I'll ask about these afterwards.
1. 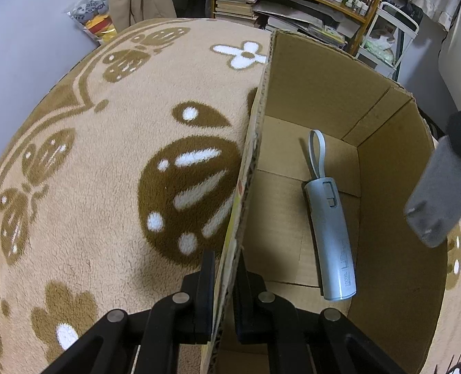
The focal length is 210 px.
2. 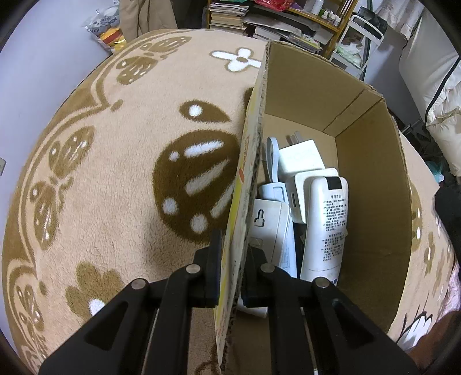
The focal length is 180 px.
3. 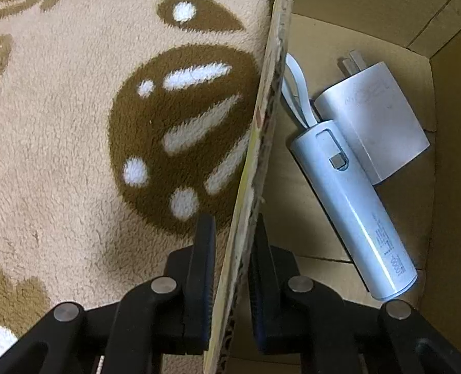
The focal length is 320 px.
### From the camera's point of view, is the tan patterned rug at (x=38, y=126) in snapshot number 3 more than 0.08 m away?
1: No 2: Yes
2

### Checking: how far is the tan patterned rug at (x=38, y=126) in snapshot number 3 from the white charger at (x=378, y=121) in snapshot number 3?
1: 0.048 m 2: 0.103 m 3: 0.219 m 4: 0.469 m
3

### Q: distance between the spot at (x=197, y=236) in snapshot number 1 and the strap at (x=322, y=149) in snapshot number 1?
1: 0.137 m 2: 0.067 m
1

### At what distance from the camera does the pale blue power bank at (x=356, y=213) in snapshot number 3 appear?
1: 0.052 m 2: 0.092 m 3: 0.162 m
3

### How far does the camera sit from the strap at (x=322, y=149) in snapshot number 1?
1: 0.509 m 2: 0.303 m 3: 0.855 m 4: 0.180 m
4

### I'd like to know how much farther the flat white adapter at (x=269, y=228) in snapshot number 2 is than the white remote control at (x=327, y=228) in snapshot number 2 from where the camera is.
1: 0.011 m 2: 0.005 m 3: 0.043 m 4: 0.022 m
4

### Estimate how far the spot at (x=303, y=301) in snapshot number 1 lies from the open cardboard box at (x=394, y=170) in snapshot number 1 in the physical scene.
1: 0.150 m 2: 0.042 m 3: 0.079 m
1

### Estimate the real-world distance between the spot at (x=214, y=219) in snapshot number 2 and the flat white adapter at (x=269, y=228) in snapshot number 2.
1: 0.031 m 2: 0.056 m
2

